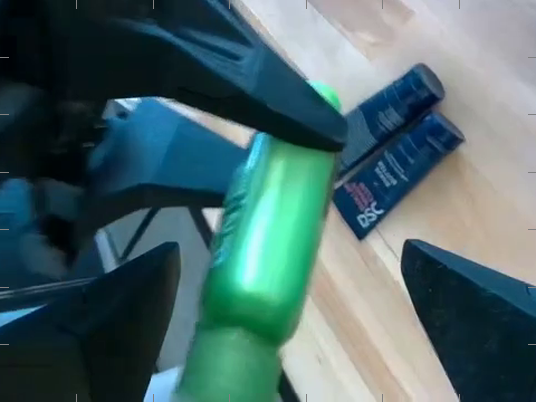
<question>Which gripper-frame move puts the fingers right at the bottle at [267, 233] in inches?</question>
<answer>0.4 in left / 0.7 in up / 0.6 in back</answer>
